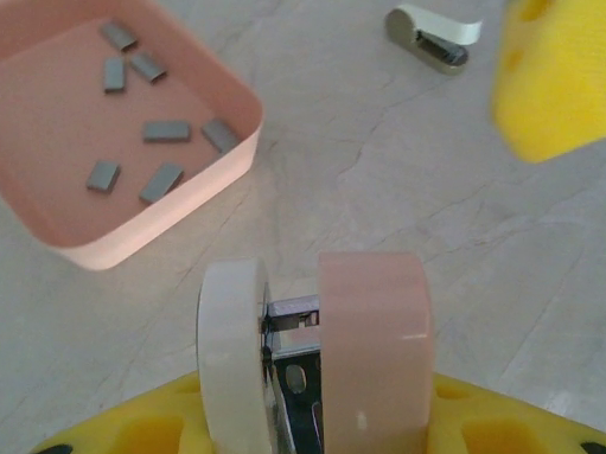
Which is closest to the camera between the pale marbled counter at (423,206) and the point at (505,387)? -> The point at (505,387)
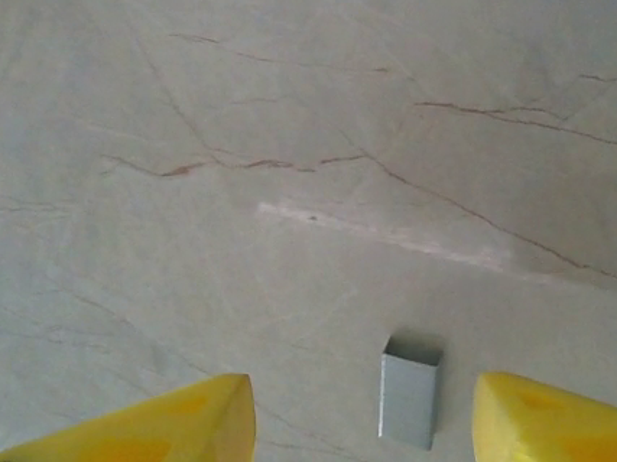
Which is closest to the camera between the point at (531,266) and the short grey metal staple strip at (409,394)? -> The point at (531,266)
